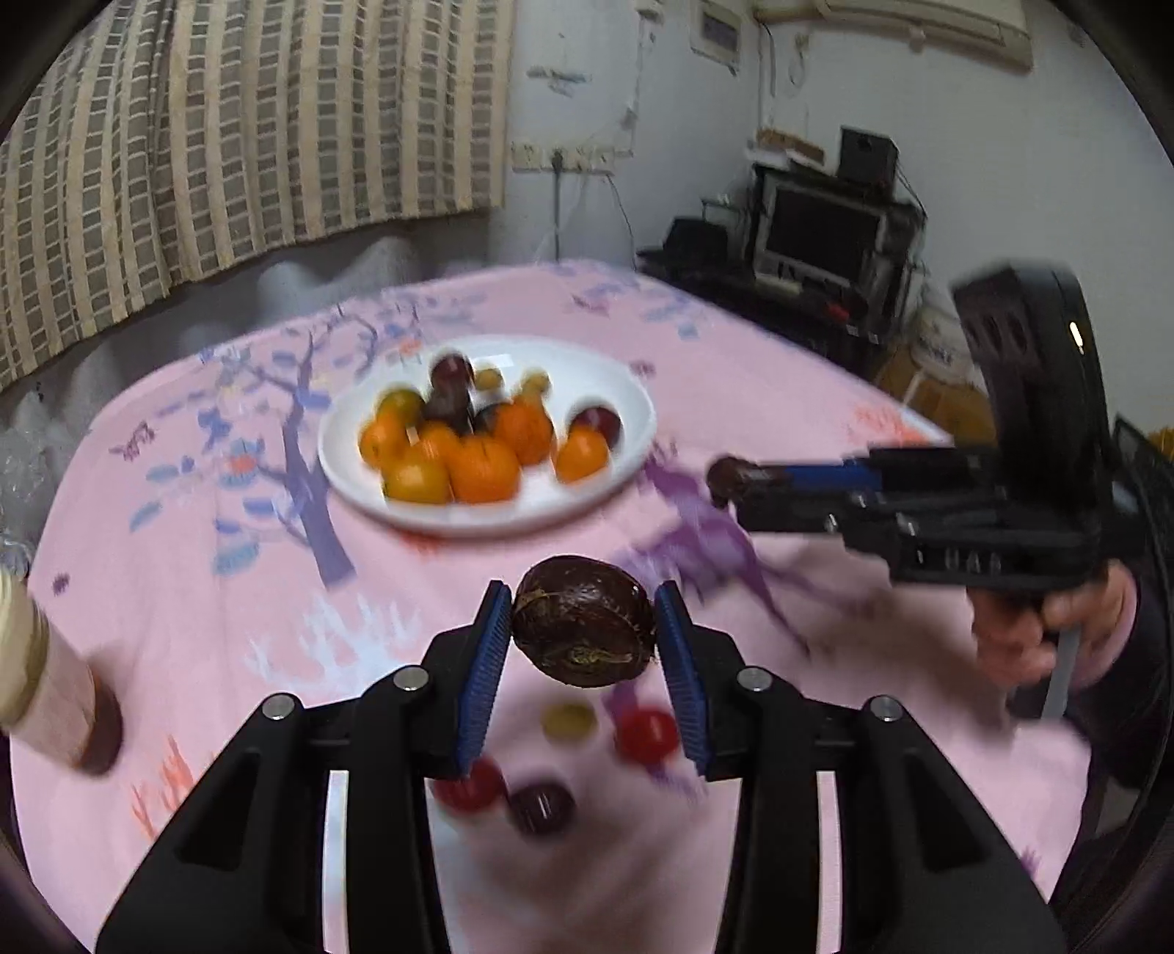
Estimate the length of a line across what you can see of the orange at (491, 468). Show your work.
True size ≈ 4.3 cm
Edge pixels: (449, 471), (520, 466)
Apparent size = √((520 − 449)² + (471 − 466)²) = 71 px
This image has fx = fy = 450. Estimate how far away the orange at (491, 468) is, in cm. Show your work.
Depth = focal length × true size ÷ apparent size = 450 × 4.3 ÷ 71 = 27.3 cm
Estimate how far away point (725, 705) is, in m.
0.069
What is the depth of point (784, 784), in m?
0.047
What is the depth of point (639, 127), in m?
1.059
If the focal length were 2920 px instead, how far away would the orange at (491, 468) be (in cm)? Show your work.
Depth = focal length × true size ÷ apparent size = 2920 × 4.3 ÷ 71 = 176.8 cm
